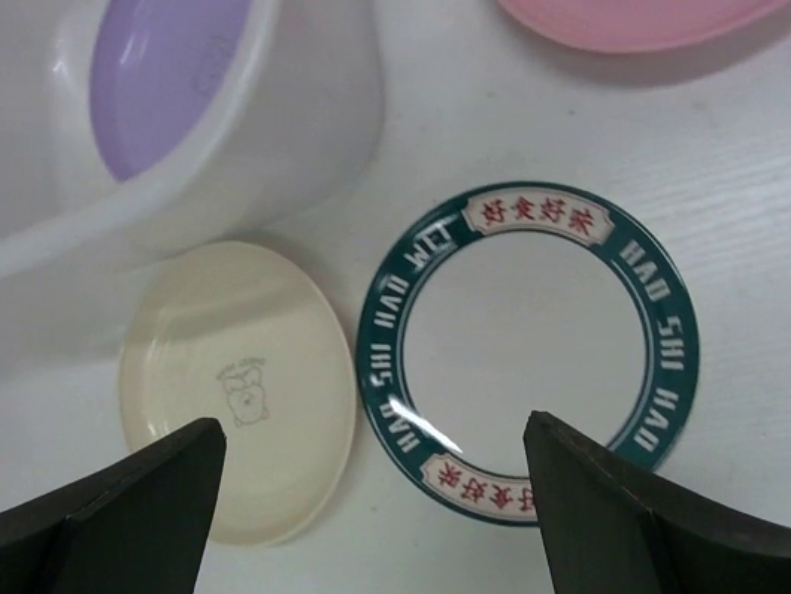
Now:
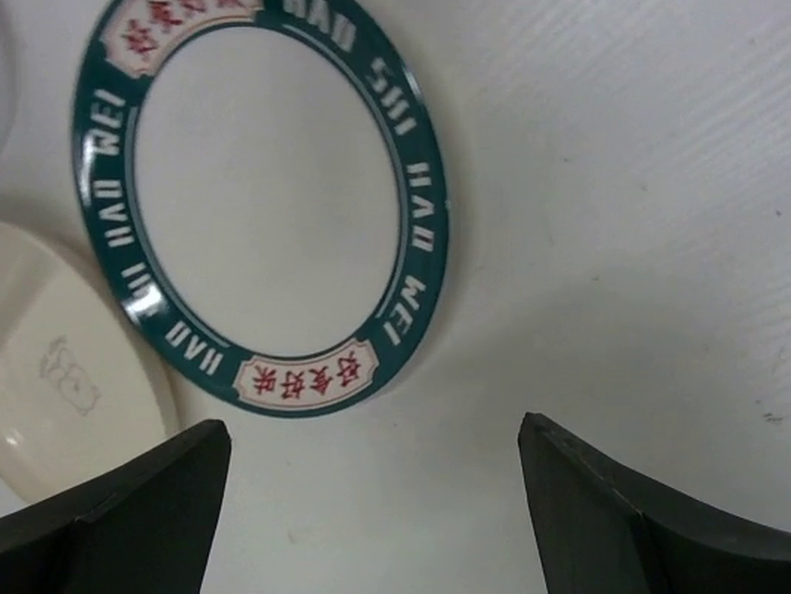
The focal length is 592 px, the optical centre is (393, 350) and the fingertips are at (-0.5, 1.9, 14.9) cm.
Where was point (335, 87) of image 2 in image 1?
[626, 314]
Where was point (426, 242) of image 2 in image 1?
[648, 443]
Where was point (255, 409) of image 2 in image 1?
[433, 495]
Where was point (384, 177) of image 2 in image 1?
[632, 385]
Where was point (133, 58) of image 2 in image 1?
[480, 219]
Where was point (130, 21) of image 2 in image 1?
[497, 200]
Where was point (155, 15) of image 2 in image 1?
[518, 206]
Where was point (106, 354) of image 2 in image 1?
[300, 390]
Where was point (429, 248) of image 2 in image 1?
[649, 448]
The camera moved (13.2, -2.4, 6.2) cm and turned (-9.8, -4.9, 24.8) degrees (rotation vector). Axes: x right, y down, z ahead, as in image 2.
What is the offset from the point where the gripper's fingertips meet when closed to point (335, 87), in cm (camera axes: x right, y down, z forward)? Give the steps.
Match in image 1: (626, 314)
Lens distortion: small
With the camera's turn undone = (626, 314) rotated by (9.8, 4.9, -24.8) degrees = (633, 95)
Disparity in x = 633 - 335 = 298 px
Pixels from centre = 633 - 393 = 240 px
Depth = (focal length × move right - pixels from centre × move ahead) / disparity = (592 × 13.2 - 240 × 6.2) / 298 = (7814.4 - 1488) / 298 = 6326.4 / 298 = 21.2 cm
Right of the camera = (x - centre x) × depth / focal length = (335 - 393) × 21.2 / 592 = -2.1 cm
Down from the camera = (y - centre y) × depth / focal length = (87 - 350) × 21.2 / 592 = -9.4 cm
From the fingertips = (right, down, depth) - fingertips = (-2.1, -9.4, 21.2) - (-0.5, 1.9, 14.9) = (-1.6, -11.3, 6.3) cm
If I closed now, would that point be between the fingertips? no
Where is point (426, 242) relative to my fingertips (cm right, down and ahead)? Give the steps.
Match in image 1: (648, 443)
Lens distortion: small
With the camera's turn undone = (648, 443) rotated by (9.8, 4.9, -24.8) degrees = (705, 214)
Disparity in x = 705 - 426 = 279 px
Pixels from centre = 705 - 393 = 312 px
Depth = (focal length × move right - pixels from centre × move ahead) / disparity = (592 × 13.2 - 312 × 6.2) / 279 = (7814.4 - 1934.4) / 279 = 5880 / 279 = 21.1 cm
Right of the camera = (x - centre x) × depth / focal length = (426 - 393) × 21.1 / 592 = 1.2 cm
Down from the camera = (y - centre y) × depth / focal length = (242 - 350) × 21.1 / 592 = -3.8 cm
From the fingertips = (right, down, depth) - fingertips = (1.2, -3.8, 21.1) - (-0.5, 1.9, 14.9) = (1.7, -5.7, 6.2) cm
If I closed now, would that point be between the fingertips? no
